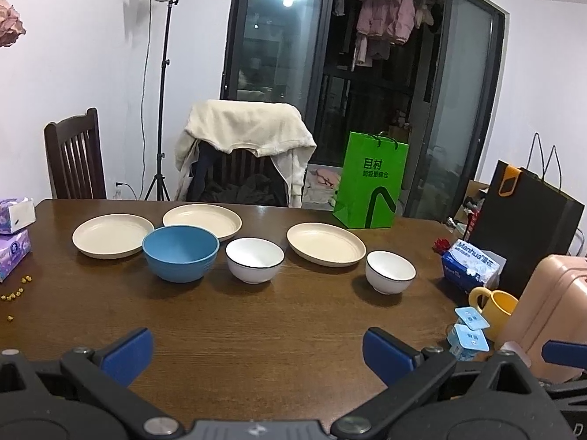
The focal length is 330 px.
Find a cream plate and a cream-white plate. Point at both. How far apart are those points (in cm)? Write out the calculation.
Cream plate: at (220, 220), depth ≈ 85.8 cm
Cream-white plate: at (325, 244), depth ≈ 82.6 cm
Offset in the image plane ≈ 27.7 cm
Depth offset = 85.8 − 82.6 = 3.2 cm
Total distance = √(offset in the image plane² + depth offset²) = √(27.7² + 3.2²) = 27.9 cm
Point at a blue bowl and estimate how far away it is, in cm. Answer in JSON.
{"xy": [166, 244], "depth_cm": 66.7}
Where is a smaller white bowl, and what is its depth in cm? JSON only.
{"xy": [259, 254], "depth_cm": 69.1}
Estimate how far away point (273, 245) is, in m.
0.683
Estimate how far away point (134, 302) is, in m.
0.560
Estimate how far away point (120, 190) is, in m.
1.822
